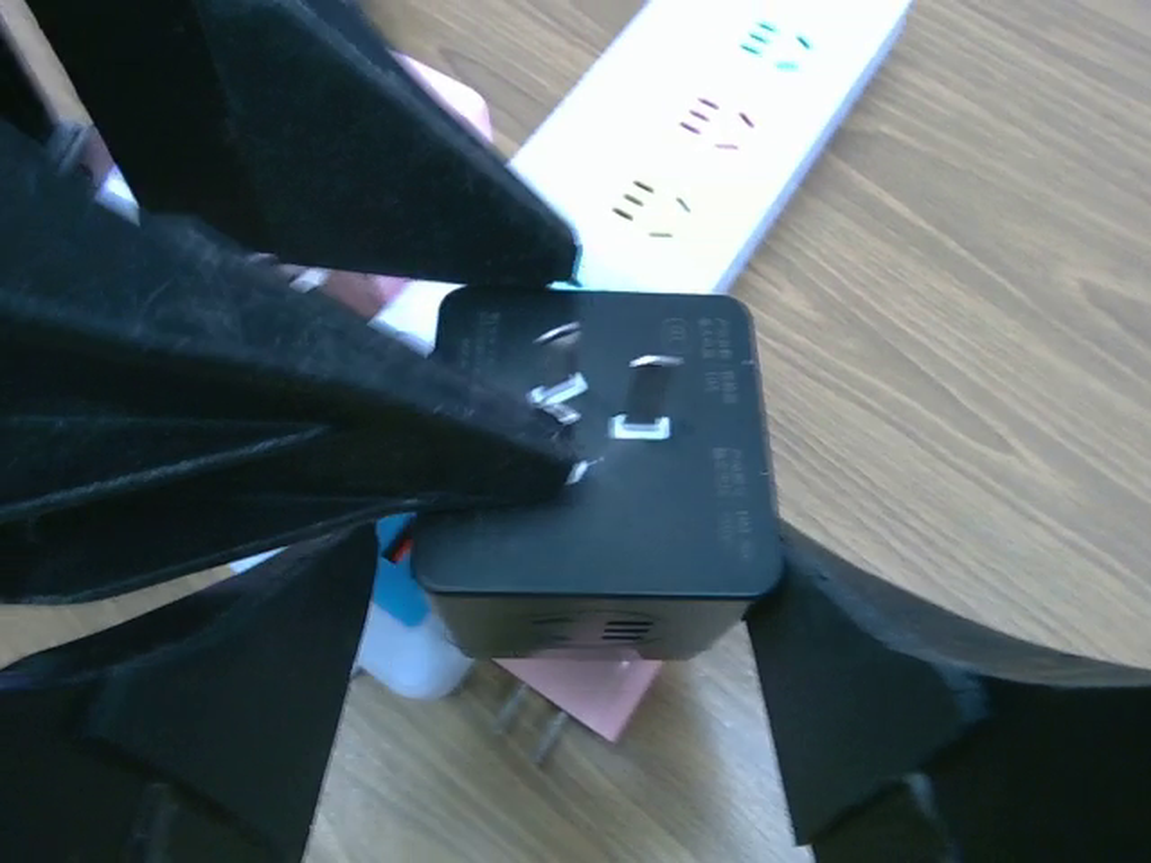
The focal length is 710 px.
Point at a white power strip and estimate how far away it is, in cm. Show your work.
Position in the image: (686, 139)
Edge pixels: (609, 51), (800, 179)
Size in pixels = √((800 - 609)² + (179 - 51)²) = 230 px
Real size ≈ 8.1 cm
Depth = focal length · real size / size in pixels = 710 · 8.1 / 230 = 25.0 cm
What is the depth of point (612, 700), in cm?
17.7
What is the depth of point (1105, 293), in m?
0.244
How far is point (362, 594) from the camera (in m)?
0.144
